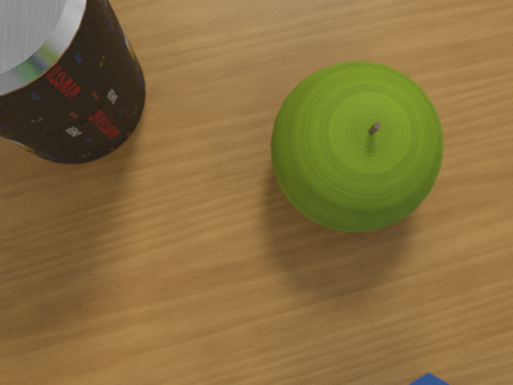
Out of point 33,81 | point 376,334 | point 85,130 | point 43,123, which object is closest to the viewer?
point 33,81

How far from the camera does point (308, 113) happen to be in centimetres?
23.8

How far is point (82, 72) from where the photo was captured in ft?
0.646

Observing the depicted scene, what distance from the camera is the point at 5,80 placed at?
6.79 inches

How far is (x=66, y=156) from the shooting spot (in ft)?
0.870

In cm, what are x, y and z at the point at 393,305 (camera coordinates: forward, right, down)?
(28.8, 6.2, 5.1)

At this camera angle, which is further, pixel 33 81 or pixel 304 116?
pixel 304 116

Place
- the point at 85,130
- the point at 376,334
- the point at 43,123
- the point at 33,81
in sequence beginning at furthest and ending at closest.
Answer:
the point at 376,334 → the point at 85,130 → the point at 43,123 → the point at 33,81

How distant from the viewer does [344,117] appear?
23.2 cm

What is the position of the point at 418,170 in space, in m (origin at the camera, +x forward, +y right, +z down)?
(0.236, 0.060, -0.008)

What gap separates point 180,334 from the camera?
28.4cm

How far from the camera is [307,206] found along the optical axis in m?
0.249

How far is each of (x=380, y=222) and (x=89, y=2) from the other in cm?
13.3

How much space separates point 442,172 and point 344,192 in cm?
8.2

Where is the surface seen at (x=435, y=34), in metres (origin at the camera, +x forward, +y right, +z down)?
(0.303, 0.085, -0.076)

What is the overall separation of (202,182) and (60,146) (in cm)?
7.0

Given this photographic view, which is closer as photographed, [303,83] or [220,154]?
[303,83]

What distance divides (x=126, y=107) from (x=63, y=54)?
0.081m

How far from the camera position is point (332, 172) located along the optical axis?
234 mm

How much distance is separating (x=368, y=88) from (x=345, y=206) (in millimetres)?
45

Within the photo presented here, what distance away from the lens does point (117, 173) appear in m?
0.291

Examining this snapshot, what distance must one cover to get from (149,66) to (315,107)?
3.84 inches
